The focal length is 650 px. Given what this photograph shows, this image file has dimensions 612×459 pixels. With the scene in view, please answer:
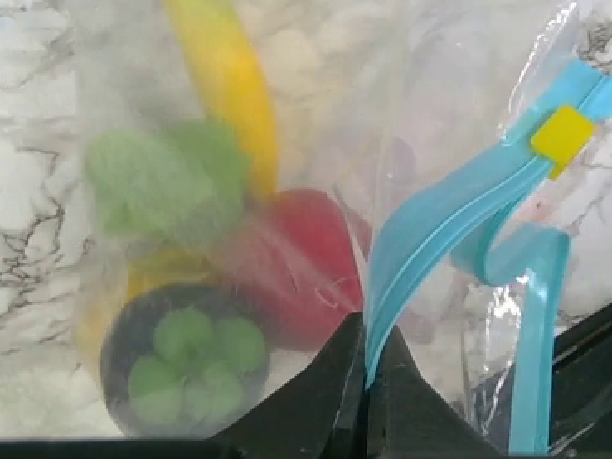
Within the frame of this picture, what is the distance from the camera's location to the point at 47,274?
0.354 m

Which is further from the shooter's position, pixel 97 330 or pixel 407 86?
pixel 407 86

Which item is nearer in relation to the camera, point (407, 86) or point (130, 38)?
point (130, 38)

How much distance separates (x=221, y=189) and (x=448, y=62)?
0.159 metres

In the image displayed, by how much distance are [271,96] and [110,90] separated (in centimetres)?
8.2

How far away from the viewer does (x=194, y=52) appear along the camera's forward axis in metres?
0.344

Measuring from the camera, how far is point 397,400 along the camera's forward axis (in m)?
0.093

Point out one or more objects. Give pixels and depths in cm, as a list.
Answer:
- slider [559, 141]: 14.5 cm
- teal zipper [435, 224]: 13.9 cm

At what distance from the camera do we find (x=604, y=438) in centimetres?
51.6

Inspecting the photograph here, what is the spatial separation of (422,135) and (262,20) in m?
0.112

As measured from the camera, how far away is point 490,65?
39.1 cm

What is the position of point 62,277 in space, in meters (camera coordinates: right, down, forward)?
(-0.125, 0.025, 0.357)

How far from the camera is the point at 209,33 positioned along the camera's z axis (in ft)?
1.130

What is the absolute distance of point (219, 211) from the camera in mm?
331

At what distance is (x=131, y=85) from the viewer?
1.155ft

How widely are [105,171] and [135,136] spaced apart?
0.077 feet

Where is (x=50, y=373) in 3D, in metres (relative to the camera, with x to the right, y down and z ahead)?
(-0.134, 0.077, 0.361)

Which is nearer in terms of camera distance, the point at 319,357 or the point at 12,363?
the point at 319,357
